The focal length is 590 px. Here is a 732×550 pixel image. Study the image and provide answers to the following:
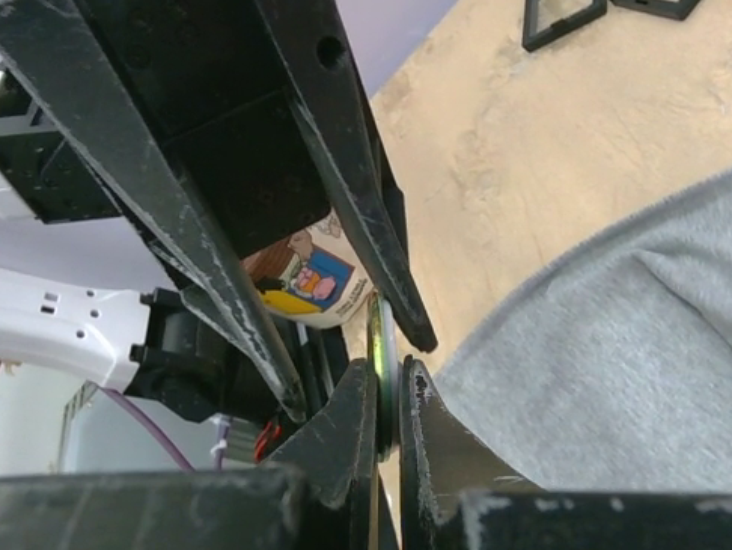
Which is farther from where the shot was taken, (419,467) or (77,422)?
(77,422)

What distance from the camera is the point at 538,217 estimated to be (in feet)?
1.35

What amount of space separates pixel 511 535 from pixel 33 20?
15.0 cm

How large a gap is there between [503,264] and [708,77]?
172 mm

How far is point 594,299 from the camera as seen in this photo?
342 mm

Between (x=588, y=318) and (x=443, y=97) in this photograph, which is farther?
(x=443, y=97)

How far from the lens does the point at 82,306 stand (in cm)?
43.2

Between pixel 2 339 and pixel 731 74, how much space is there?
0.49 m

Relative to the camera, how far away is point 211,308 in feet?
0.61

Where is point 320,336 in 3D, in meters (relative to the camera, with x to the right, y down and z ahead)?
(-0.042, 0.057, 0.550)

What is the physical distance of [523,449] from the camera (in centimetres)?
34.6

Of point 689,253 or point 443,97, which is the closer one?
point 689,253

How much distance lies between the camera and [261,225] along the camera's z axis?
193 millimetres

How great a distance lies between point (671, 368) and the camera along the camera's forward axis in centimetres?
30.0

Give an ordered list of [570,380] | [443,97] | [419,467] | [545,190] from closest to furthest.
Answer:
[419,467] < [570,380] < [545,190] < [443,97]

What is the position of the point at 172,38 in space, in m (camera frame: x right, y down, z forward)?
(-0.048, -0.059, 0.151)

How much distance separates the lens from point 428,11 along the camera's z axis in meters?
0.62

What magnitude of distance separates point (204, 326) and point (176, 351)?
0.03 metres

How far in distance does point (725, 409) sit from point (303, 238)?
1.037 ft

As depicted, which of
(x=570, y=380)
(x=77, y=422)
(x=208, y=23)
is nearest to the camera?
(x=208, y=23)

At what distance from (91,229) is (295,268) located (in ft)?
1.23

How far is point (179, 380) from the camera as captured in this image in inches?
17.72

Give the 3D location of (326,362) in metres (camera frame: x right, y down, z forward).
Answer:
(-0.035, 0.078, 0.532)
